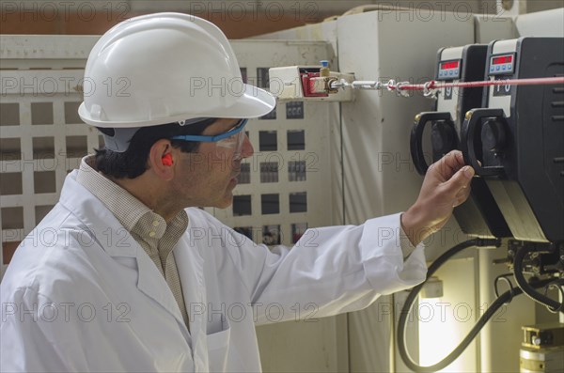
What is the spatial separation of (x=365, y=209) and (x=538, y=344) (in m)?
0.47

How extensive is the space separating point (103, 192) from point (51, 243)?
13cm

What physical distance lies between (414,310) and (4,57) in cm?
98

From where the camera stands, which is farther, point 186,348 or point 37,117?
point 37,117

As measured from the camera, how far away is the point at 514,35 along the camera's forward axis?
1.84 m

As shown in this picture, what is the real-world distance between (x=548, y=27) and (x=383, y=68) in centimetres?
38

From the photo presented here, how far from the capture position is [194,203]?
4.62ft

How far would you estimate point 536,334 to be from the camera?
1.78m

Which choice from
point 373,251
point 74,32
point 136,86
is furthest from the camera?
point 74,32

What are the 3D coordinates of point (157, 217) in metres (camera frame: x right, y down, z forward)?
(-0.20, 0.05, 1.37)

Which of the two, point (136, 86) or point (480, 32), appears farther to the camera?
point (480, 32)

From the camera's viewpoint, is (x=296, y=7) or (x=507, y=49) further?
(x=296, y=7)

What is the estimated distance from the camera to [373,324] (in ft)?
5.76

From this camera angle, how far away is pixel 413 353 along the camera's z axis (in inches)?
68.6

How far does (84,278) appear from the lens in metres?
1.22

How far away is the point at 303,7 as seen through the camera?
269cm

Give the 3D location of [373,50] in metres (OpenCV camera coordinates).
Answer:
(0.18, -0.27, 1.66)

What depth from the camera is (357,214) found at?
177 centimetres

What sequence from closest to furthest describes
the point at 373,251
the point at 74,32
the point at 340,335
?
the point at 373,251 → the point at 340,335 → the point at 74,32

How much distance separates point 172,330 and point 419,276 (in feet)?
1.60

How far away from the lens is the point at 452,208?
1494 mm

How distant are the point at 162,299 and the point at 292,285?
358 millimetres

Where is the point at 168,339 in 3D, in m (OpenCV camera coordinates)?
(-0.18, 0.24, 1.31)
